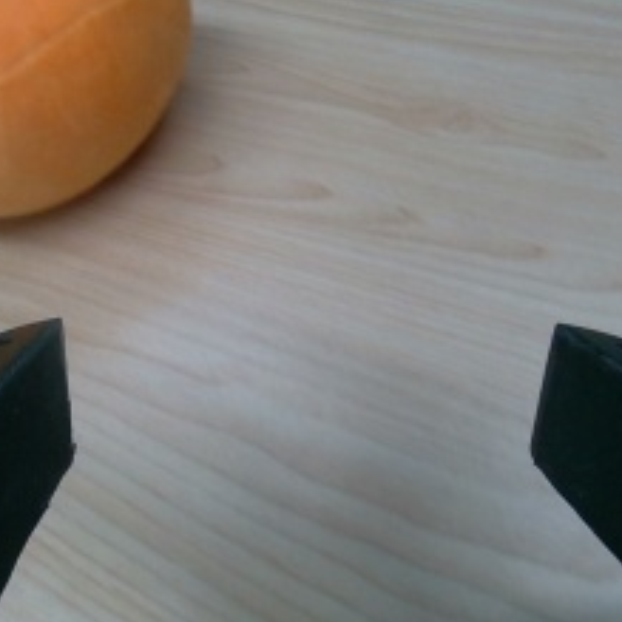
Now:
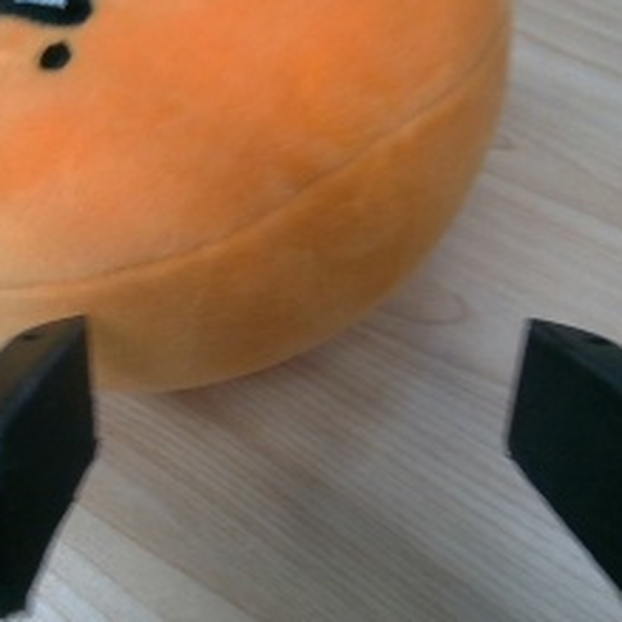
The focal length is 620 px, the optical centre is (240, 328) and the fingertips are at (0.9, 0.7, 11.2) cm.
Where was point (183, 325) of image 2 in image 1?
out of view
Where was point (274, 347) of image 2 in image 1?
[58, 145]
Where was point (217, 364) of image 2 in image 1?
[26, 158]
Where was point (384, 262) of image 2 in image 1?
[103, 86]
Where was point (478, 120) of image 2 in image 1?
[151, 11]
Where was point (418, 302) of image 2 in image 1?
[190, 164]
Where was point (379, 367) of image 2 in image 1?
[164, 202]
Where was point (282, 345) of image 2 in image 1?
[68, 152]
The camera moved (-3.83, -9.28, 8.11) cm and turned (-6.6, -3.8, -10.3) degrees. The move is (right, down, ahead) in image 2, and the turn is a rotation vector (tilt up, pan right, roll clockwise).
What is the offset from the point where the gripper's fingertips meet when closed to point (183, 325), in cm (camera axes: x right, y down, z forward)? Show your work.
In image 1: out of view, so can't triangulate
Estimated depth ≈ 10.2 cm
Right of the camera = (x − centre x) × depth ÷ focal length = (183 − 240) × 10.2 ÷ 620 = -0.9 cm
Down from the camera = (y − centre y) × depth ÷ focal length = (325 − 328) × 10.2 ÷ 620 = 0.0 cm
From the fingertips = (right, down, depth) − fingertips = (-0.9, 0.0, 10.2) − (0.9, 0.7, 11.2) = (-1.8, -0.7, -1.0) cm
If I closed now, would that point be between the fingertips? yes
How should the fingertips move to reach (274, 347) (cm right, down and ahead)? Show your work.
In image 1: (58, 145)
Lens distortion: small
Without the rotation = (58, 145) rotated by (6.6, 3.8, 10.3) degrees = (138, 41)
Shift in y = 41 − 347 = -306 px
Pixels from centre = 41 − 328 = -287 px
Depth = (focal length × move down − pixels from centre × move ahead) ÷ shift = (620 × (-9.28) − (-287) × 8.11) ÷ (-306) = (-5753.6 − (-2327.57)) ÷ (-306) = -3426.03 ÷ (-306) = 11.2 cm
Right of the camera = (x − centre x) × depth ÷ focal length = (274 − 240) × 11.2 ÷ 620 = 0.6 cm
Down from the camera = (y − centre y) × depth ÷ focal length = (347 − 328) × 11.2 ÷ 620 = 0.3 cm
From the fingertips = (right, down, depth) − fingertips = (0.6, 0.3, 11.2) − (0.9, 0.7, 11.2) = (-0.3, -0.4, 0.0) cm
If I closed now, would that point be between the fingertips? yes
